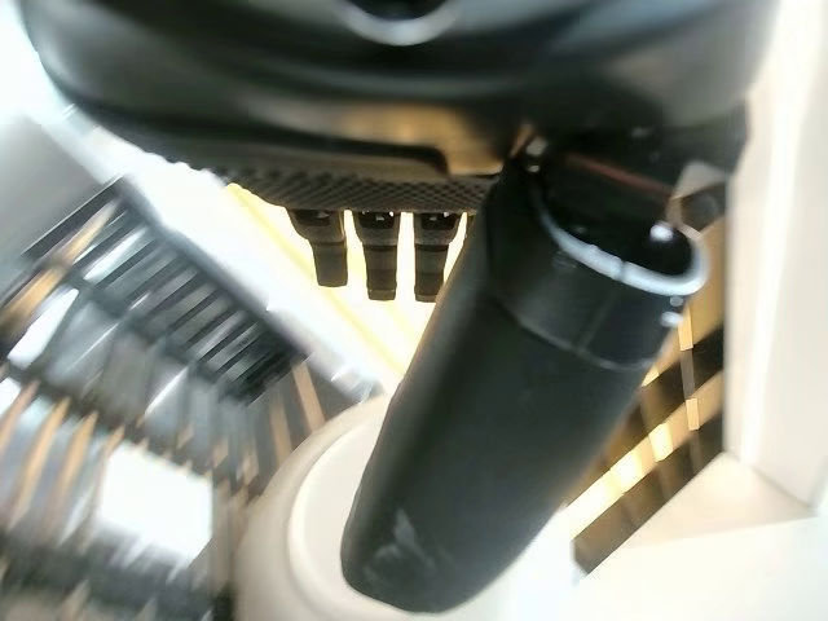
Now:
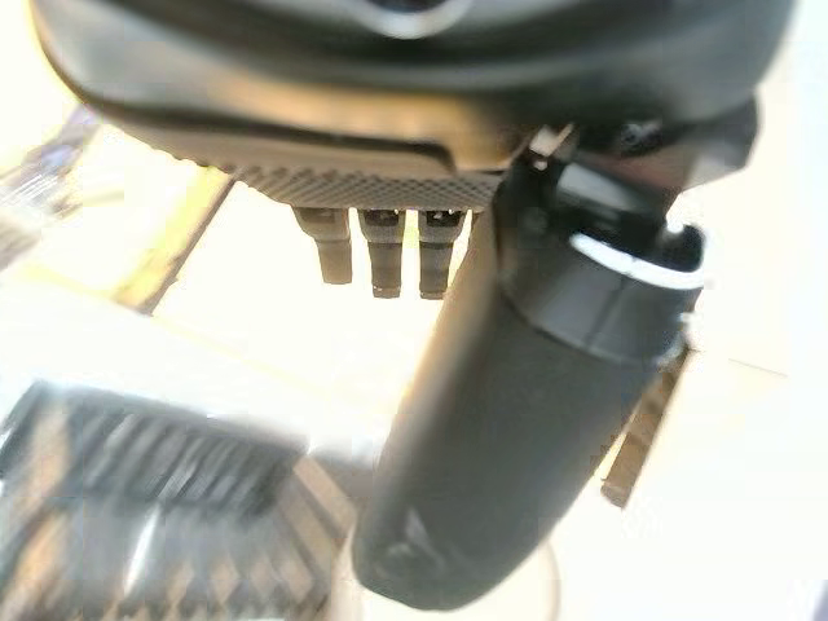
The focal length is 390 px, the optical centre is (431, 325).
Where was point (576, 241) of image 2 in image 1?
moved
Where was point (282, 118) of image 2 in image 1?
on the gripper
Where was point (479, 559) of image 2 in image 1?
on the gripper
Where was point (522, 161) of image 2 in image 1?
on the gripper
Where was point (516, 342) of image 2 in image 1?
on the gripper
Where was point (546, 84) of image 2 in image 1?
on the gripper
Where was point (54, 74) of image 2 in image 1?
on the gripper
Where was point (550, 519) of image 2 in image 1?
on the gripper
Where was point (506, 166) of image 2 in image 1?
on the gripper
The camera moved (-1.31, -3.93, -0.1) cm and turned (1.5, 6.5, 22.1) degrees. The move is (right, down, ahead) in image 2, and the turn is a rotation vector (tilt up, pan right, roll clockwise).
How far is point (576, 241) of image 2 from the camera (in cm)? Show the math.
Same point in image 1: it moved, so can't triangulate
Depth ≈ 5.3 cm
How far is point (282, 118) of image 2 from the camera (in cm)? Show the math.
Same point in image 1: it moves with the camera, so can't triangulate
Depth ≈ 4.9 cm
